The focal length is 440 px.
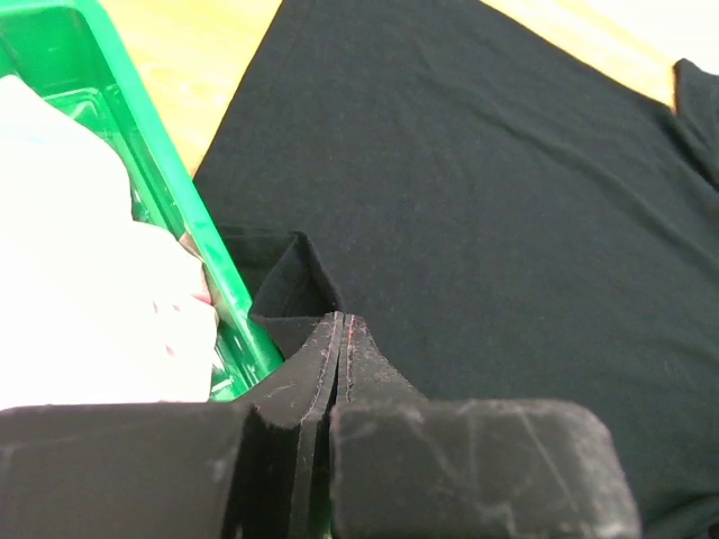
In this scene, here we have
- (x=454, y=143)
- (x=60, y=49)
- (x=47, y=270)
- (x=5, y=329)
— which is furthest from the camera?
(x=454, y=143)

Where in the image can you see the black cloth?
(287, 281)

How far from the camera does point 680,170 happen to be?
0.44 meters

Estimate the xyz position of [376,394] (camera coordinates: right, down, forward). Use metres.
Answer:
(0.003, 0.022, 0.082)

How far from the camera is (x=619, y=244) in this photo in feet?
1.27

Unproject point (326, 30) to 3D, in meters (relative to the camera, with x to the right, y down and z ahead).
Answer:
(-0.029, -0.193, 0.344)

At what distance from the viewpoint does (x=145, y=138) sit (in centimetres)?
21.3

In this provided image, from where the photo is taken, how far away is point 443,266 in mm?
320

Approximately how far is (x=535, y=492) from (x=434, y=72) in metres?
0.39

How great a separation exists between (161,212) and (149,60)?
0.11 metres

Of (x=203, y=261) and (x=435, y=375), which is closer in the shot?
(x=203, y=261)

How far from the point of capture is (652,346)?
368 mm

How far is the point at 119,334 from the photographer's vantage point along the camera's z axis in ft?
0.67

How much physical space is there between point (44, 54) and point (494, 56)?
1.138ft

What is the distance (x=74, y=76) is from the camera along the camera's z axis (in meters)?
0.25

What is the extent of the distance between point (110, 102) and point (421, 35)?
257 millimetres

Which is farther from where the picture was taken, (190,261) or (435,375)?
(435,375)

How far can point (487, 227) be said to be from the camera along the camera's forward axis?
0.34 m
